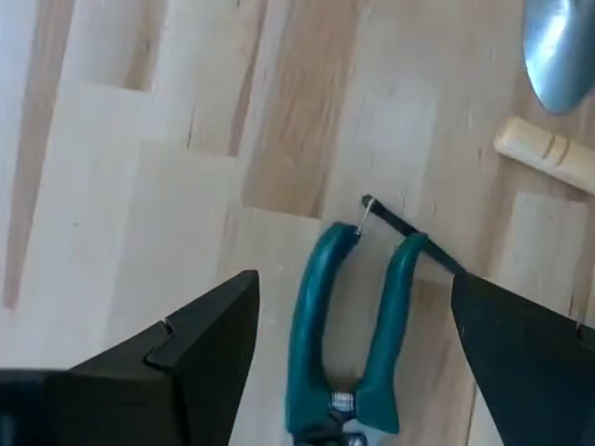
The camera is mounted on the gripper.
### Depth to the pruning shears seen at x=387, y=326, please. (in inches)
6.8

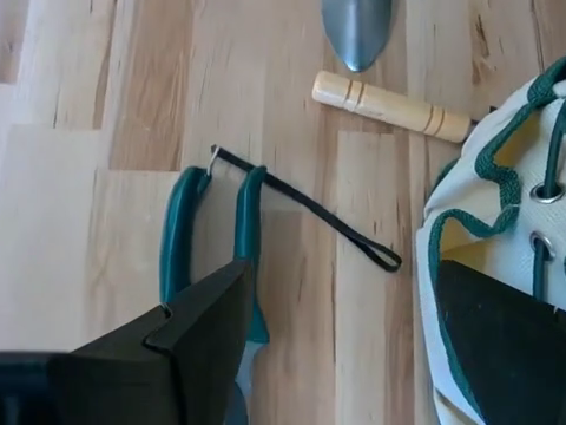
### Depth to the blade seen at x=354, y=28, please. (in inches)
9.3

